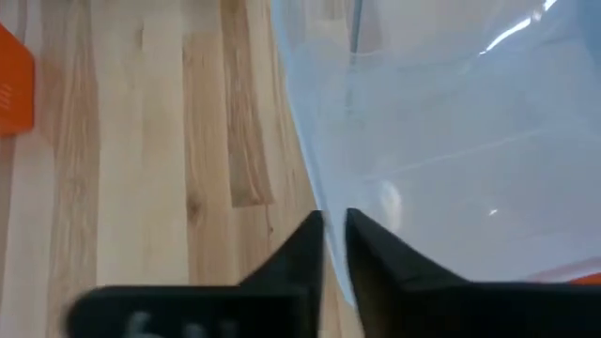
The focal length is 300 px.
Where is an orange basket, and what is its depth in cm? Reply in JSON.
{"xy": [15, 55], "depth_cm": 30.1}
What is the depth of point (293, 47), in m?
0.314
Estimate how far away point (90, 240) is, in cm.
28.6
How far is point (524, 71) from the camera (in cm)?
29.1
